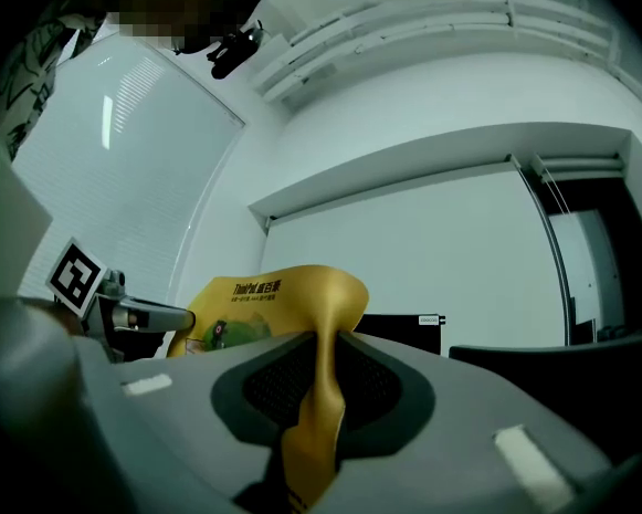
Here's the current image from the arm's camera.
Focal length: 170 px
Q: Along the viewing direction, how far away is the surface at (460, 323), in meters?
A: About 0.373 m from the camera.
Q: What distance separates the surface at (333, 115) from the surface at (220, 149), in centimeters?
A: Close to 71.7 cm.
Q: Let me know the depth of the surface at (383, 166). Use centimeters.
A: Somewhere near 59.0 cm.
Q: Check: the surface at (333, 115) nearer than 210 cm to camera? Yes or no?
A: Yes
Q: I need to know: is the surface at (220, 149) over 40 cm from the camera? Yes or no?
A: Yes
